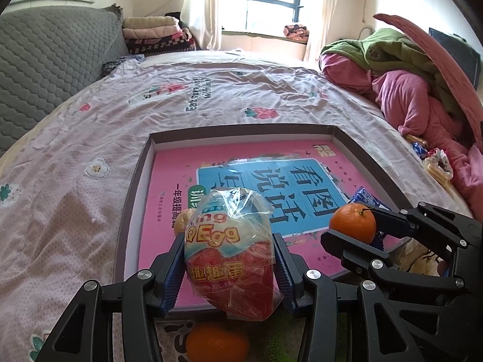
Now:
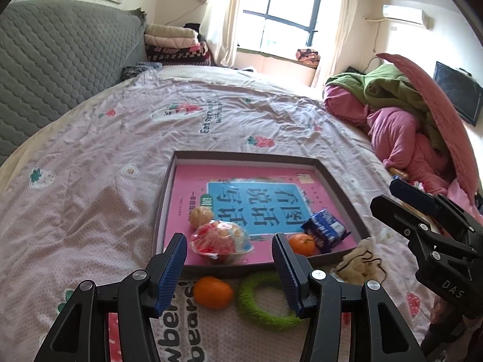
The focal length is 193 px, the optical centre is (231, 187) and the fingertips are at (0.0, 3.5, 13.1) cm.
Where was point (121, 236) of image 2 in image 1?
[85, 260]
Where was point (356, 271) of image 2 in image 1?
[419, 272]
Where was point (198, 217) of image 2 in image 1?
[184, 223]
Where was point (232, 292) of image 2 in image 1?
[249, 346]
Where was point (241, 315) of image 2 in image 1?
out of view
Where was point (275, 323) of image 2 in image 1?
out of view
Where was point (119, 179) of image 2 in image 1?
[81, 181]
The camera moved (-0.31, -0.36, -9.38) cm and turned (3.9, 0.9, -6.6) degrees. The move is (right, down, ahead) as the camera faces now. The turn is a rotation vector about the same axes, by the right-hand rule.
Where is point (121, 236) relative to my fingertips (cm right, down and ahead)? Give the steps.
Same point in image 1: (85, 260)
Lens distortion: too large to triangulate
Depth ≈ 22.7 cm
Right of the camera ≈ -15.1 cm
Down from the camera ≈ 6.8 cm
From the fingertips = (right, down, depth) − fingertips = (-15.1, 6.8, 22.7) − (0.0, 3.5, 13.1) = (-15.1, 3.3, 9.6) cm
Between the fingers? no
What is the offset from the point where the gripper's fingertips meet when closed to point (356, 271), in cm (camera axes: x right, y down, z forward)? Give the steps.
Same point in image 1: (419, 272)
Lens distortion: too large to triangulate
Depth ≈ 17.4 cm
Right of the camera ≈ 14.6 cm
Down from the camera ≈ 9.8 cm
From the fingertips = (right, down, depth) − fingertips = (14.6, 9.8, 17.4) − (0.0, 3.5, 13.1) = (14.6, 6.3, 4.3) cm
Between the fingers? no
